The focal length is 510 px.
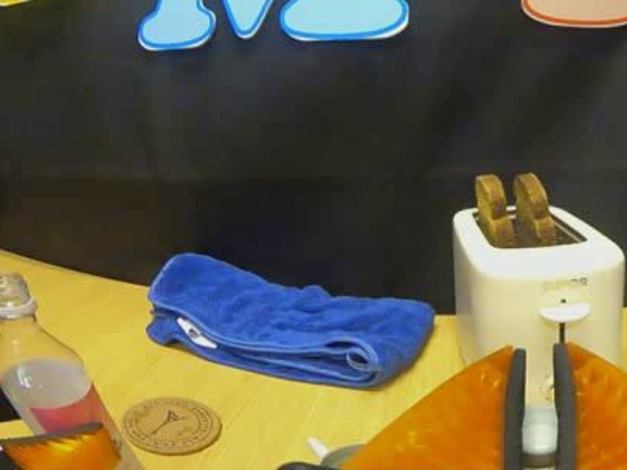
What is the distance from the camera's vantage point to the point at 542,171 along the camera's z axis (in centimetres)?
52.1

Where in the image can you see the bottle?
[41, 383]

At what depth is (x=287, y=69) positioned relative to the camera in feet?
1.800

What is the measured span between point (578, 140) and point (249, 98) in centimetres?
39.7

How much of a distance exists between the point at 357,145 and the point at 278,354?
276mm

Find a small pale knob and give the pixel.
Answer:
[540,428]

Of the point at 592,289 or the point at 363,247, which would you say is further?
the point at 363,247

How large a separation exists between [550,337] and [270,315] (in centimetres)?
32.6

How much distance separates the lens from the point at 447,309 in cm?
60.7

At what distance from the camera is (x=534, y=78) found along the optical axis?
1.603 feet

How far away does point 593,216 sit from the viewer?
1.712ft

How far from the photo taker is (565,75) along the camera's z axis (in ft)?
1.570

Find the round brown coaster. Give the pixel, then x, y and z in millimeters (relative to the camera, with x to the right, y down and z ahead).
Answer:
[173,425], at (-142, 188, 398)

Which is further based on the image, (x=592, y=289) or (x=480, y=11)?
(x=480, y=11)

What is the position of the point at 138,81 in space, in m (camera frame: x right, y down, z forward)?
(-0.247, -0.201, 0.603)

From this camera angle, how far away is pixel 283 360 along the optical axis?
0.502 metres

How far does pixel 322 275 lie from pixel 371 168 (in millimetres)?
169

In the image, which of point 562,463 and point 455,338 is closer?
point 562,463

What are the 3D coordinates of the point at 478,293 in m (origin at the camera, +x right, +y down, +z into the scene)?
(0.120, 0.052, 0.354)

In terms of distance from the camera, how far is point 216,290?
622 mm
